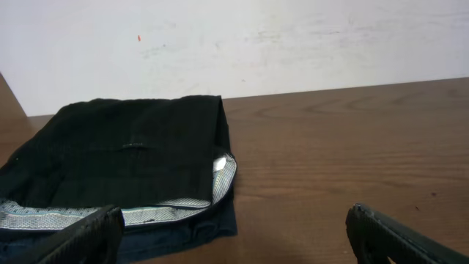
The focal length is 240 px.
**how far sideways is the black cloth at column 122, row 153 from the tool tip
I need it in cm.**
14.6 cm to the left

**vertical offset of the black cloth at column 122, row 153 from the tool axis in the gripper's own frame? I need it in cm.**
8.6 cm down

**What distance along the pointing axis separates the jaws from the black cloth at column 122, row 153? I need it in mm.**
190 mm

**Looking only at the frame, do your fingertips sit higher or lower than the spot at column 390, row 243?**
higher

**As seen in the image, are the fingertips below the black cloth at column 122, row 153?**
yes

